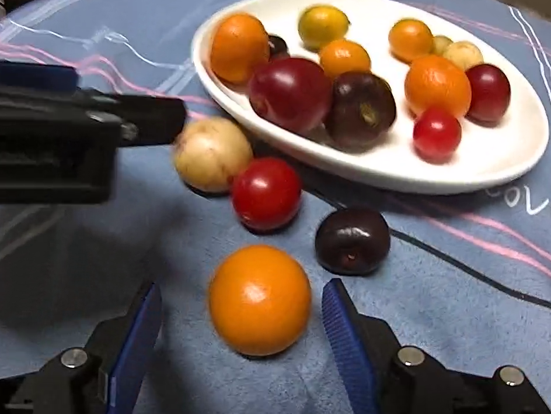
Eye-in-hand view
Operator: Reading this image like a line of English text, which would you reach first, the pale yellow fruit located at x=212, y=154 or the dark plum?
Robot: the pale yellow fruit
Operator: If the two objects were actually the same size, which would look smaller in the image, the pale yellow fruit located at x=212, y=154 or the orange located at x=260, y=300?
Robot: the pale yellow fruit
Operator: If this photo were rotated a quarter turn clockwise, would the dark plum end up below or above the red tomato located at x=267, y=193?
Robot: below
